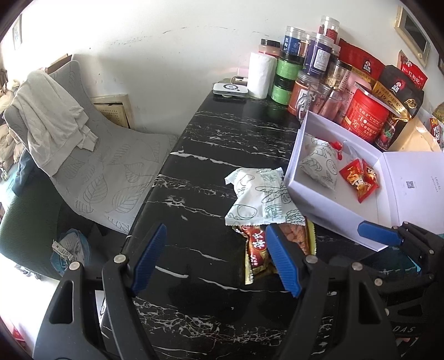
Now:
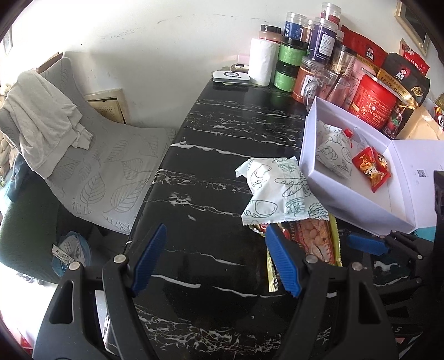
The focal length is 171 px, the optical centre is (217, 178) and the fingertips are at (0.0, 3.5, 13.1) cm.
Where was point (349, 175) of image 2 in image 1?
[333, 185]
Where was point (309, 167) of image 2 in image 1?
[290, 178]
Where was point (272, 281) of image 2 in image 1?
[248, 275]
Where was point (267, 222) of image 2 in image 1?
[247, 224]
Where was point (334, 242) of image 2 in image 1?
[311, 246]
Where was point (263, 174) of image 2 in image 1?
[246, 183]
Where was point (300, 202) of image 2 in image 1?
[277, 208]
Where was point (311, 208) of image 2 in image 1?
[288, 214]
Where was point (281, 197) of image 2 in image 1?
[261, 203]
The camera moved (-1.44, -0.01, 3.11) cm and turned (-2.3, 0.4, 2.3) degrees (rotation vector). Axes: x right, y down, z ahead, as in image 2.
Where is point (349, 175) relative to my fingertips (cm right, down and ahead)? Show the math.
In image 1: (333, 185)
Lens distortion: too large to triangulate
Depth ≈ 21.4 cm
Right of the camera ≈ 21.2 cm
Down from the camera ≈ -0.6 cm
From the fingertips = (right, down, depth) - fingertips = (21.2, -0.6, 21.4) - (0.0, 3.5, 13.1) = (21.2, -4.1, 8.3) cm
If I closed now, would that point be between the fingertips? no
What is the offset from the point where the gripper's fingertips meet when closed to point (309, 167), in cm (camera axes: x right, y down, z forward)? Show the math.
In image 1: (290, 178)
Lens distortion: too large to triangulate
Depth ≈ 18.5 cm
Right of the camera ≈ 11.2 cm
Down from the camera ≈ -1.3 cm
From the fingertips = (right, down, depth) - fingertips = (11.2, -1.3, 18.5) - (0.0, 3.5, 13.1) = (11.2, -4.8, 5.4) cm
If I closed now, would that point be between the fingertips? no
